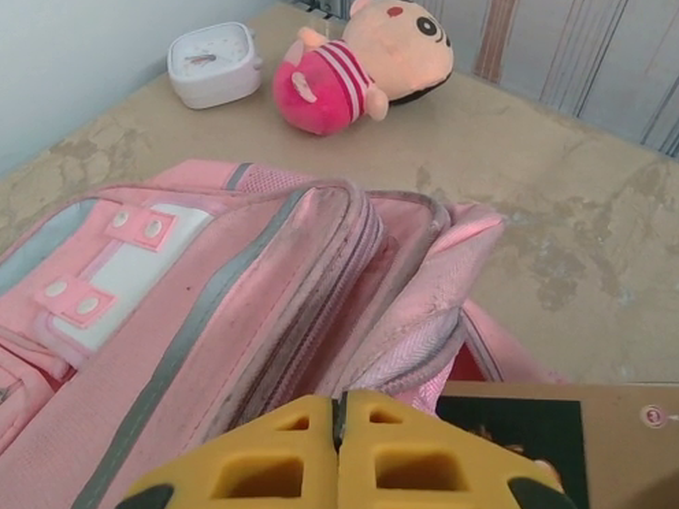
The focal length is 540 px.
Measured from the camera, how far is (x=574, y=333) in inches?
15.77

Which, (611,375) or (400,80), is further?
(400,80)

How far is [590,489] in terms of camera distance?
0.194m

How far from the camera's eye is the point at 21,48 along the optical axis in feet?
1.589

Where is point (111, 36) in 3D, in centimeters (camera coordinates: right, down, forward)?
(-24.3, -23.3, 55.4)

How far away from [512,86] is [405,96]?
0.210m

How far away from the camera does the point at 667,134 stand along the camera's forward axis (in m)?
0.567

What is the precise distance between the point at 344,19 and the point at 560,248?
18.77 inches

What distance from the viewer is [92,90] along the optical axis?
569mm

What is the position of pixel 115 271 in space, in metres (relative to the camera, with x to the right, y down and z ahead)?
(-0.148, 0.011, 0.353)

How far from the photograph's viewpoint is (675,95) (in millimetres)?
535

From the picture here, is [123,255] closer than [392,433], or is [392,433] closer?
[392,433]

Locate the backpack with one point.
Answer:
(173, 294)

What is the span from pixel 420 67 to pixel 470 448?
1.523ft

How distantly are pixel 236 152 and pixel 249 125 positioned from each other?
4.1 centimetres

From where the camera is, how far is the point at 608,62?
557mm

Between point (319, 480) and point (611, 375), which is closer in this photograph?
point (319, 480)

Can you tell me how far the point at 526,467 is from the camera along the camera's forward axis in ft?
0.220
